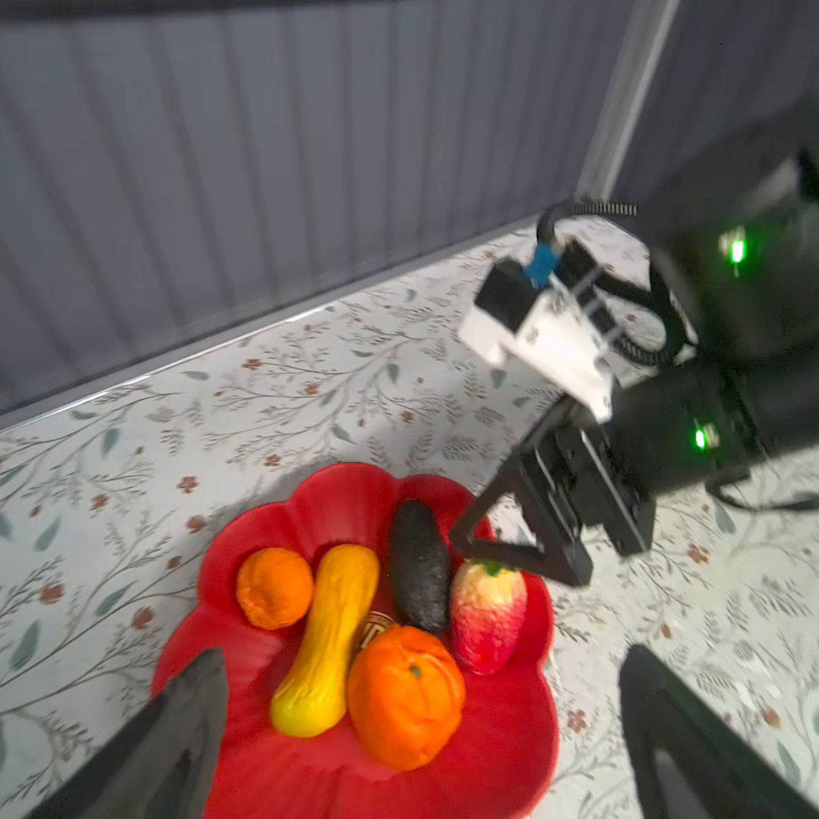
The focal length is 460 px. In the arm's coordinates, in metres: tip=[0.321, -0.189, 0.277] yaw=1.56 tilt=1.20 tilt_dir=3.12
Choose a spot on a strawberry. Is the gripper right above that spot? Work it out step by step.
Strawberry: pixel (491, 595)
Where the gripper would land: (400, 796)
Offset right in the image ≈ 0.056 m
Offset up in the image ≈ 0.093 m
Image right, in the arm's axes = (cos(yaw), sin(yaw)) = (cos(1.56), sin(1.56)) = (0.011, 1.000)
Image up, in the arm's axes = (-sin(yaw), cos(yaw)) = (-1.000, 0.011)
Move = offset right × image right + offset up × image up = 0.056 × (0.011, 1.000) + 0.093 × (-1.000, 0.011) = (-0.092, 0.057) m
Goal = tip + move = (0.321, -0.189) + (-0.092, 0.057) = (0.229, -0.132) m
Distance to move = √((-0.092)² + 0.057²) = 0.108 m
Lined up (within 0.02 m)? 0.108 ≥ 0.02, so no
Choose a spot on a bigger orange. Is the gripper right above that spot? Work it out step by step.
Bigger orange: pixel (404, 678)
Where the gripper would land: (400, 796)
Offset right in the image ≈ 0.000 m
Offset up in the image ≈ 0.048 m
Image right, in the arm's axes = (cos(yaw), sin(yaw)) = (cos(1.56), sin(1.56)) = (0.011, 1.000)
Image up, in the arm's axes = (-sin(yaw), cos(yaw)) = (-1.000, 0.011)
Move = offset right × image right + offset up × image up = 0.000 × (0.011, 1.000) + 0.048 × (-1.000, 0.011) = (-0.048, 0.001) m
Goal = tip + move = (0.321, -0.189) + (-0.048, 0.001) = (0.273, -0.188) m
Distance to move = √((-0.048)² + 0.001²) = 0.048 m
Lined up (within 0.02 m)? 0.048 ≥ 0.02, so no
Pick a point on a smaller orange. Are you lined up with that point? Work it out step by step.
Smaller orange: pixel (277, 584)
Where the gripper would land: (400, 796)
Offset right in the image ≈ -0.087 m
Offset up in the image ≈ 0.103 m
Image right, in the arm's axes = (cos(yaw), sin(yaw)) = (cos(1.56), sin(1.56)) = (0.011, 1.000)
Image up, in the arm's axes = (-sin(yaw), cos(yaw)) = (-1.000, 0.011)
Move = offset right × image right + offset up × image up = -0.087 × (0.011, 1.000) + 0.103 × (-1.000, 0.011) = (-0.104, -0.086) m
Goal = tip + move = (0.321, -0.189) + (-0.104, -0.086) = (0.217, -0.275) m
Distance to move = √((-0.104)² + (-0.086)²) = 0.135 m
Lined up (within 0.02 m)? 0.135 ≥ 0.02, so no
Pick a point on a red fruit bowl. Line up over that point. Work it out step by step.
Red fruit bowl: pixel (281, 777)
Where the gripper would land: (400, 796)
Offset right in the image ≈ -0.073 m
Offset up in the image ≈ 0.009 m
Image right, in the arm's axes = (cos(yaw), sin(yaw)) = (cos(1.56), sin(1.56)) = (0.011, 1.000)
Image up, in the arm's axes = (-sin(yaw), cos(yaw)) = (-1.000, 0.011)
Move = offset right × image right + offset up × image up = -0.073 × (0.011, 1.000) + 0.009 × (-1.000, 0.011) = (-0.010, -0.073) m
Goal = tip + move = (0.321, -0.189) + (-0.010, -0.073) = (0.311, -0.262) m
Distance to move = √((-0.010)² + (-0.073)²) = 0.074 m
Lined up to begin with (within 0.02 m)? 0.074 ≥ 0.02, so no
